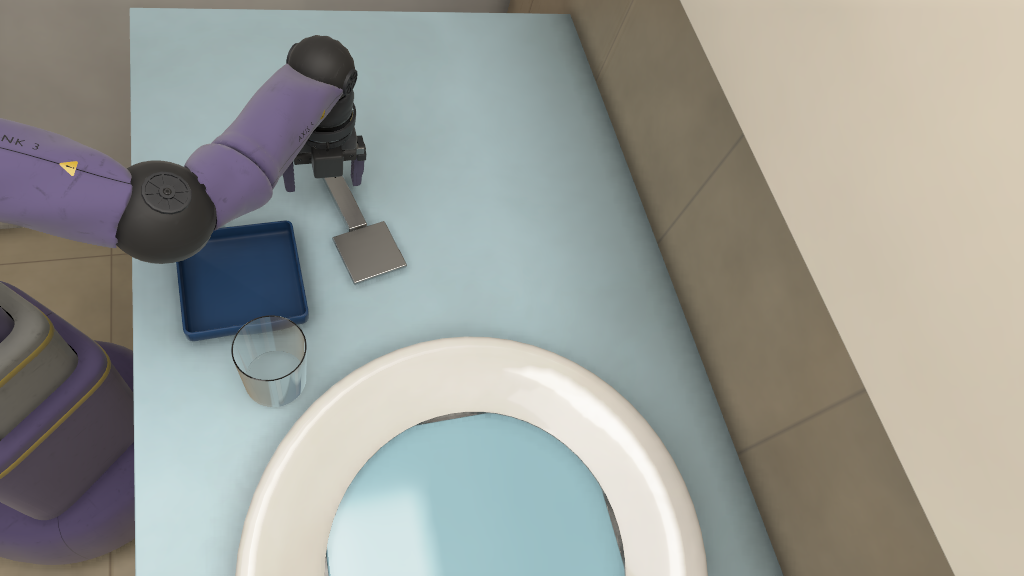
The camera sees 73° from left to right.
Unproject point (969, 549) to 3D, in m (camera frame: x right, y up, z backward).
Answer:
(0.206, -0.118, -0.308)

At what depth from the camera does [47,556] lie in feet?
4.14

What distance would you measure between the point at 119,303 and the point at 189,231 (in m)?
1.30

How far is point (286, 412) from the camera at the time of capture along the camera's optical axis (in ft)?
2.42

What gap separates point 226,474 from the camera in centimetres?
69.5

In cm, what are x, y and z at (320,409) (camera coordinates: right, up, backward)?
(-19.3, -12.3, -69.2)

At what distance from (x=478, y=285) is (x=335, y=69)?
318mm

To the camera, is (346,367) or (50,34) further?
(50,34)

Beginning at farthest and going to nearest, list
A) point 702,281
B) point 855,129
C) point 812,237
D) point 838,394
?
1. point 702,281
2. point 838,394
3. point 812,237
4. point 855,129

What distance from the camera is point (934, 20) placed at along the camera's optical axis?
0.30 meters

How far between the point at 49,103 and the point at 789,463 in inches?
58.18

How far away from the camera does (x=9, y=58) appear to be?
1.25 metres

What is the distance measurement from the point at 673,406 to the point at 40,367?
885 millimetres

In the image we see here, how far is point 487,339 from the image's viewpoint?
771 mm

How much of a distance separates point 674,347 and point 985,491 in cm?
58.9

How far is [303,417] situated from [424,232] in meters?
0.30

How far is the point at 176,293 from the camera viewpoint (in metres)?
0.77

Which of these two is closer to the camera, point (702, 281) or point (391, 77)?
point (702, 281)

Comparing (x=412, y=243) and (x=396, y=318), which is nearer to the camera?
(x=396, y=318)

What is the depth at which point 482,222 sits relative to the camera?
35.81 inches

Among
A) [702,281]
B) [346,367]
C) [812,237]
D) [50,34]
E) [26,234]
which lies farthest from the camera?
[26,234]

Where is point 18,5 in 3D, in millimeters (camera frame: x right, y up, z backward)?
(-839, 480, -1167)

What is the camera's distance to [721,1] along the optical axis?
1.411 feet
